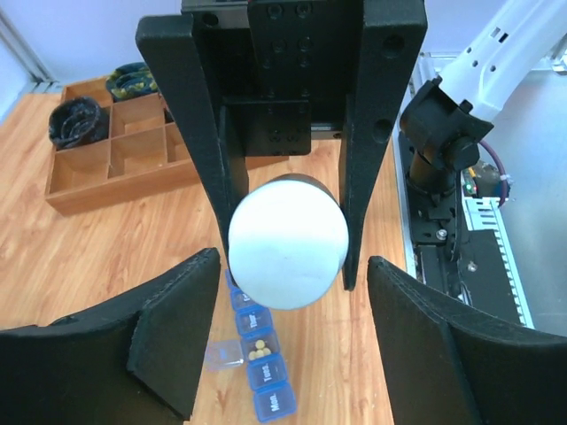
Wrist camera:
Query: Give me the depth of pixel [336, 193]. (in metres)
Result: 0.493 m.
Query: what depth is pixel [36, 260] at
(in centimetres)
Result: 47.2 cm.
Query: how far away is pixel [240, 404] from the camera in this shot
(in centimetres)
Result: 35.8 cm.
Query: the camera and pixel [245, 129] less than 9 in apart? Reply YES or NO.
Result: YES.
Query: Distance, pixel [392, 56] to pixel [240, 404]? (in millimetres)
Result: 357 mm.
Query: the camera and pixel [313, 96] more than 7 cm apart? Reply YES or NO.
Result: YES.
